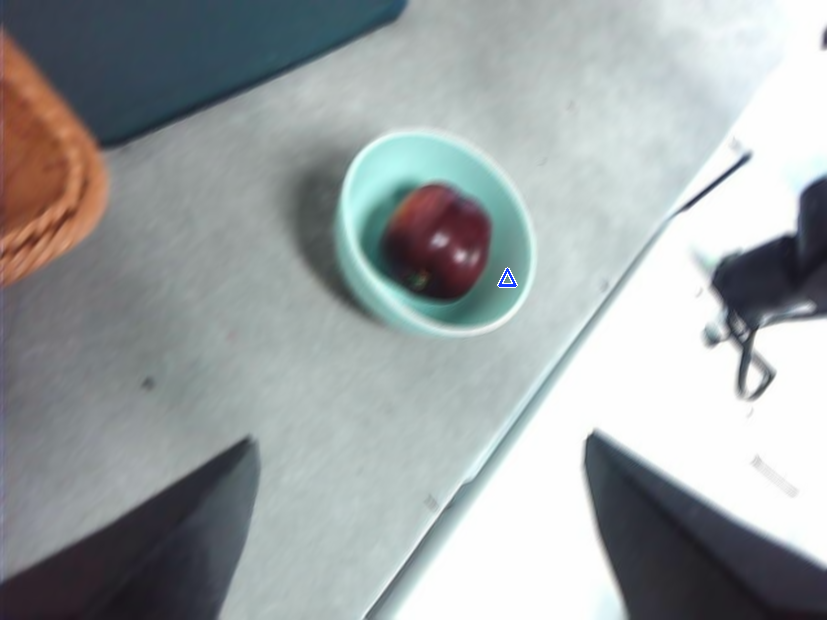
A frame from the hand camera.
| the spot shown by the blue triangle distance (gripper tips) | 23.3 centimeters. |
